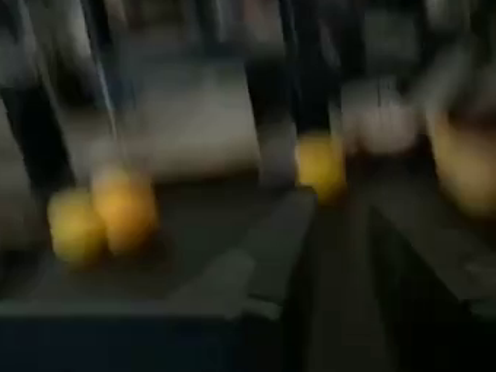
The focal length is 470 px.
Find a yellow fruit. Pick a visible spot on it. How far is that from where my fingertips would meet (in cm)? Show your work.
Where the fingertips would meet: at (342, 205), depth ≈ 11.0 cm
Yellow fruit: at (318, 152), depth ≈ 63.9 cm
Ahead = object depth - fingertip depth = 63.9 - 11.0 = 52.9 cm
Right of the fingertips ≈ 1.7 cm
Down from the fingertips ≈ 2.1 cm
Total distance = √(ahead² + right² + down²) = √(52.9² + 1.7² + 2.1²) = 53.0 cm
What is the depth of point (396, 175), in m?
0.640
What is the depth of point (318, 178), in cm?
62.4
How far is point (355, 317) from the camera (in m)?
0.405
